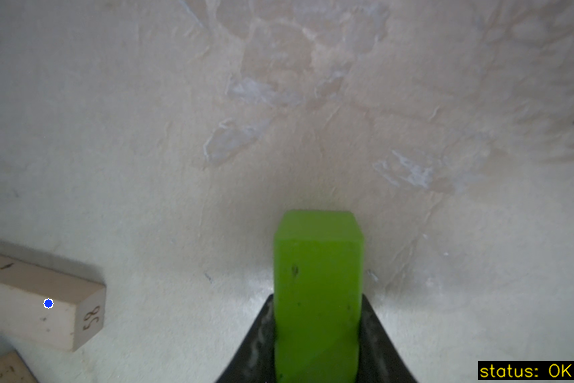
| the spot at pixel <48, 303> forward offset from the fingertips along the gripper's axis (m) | 0.006 |
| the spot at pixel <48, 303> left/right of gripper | left |
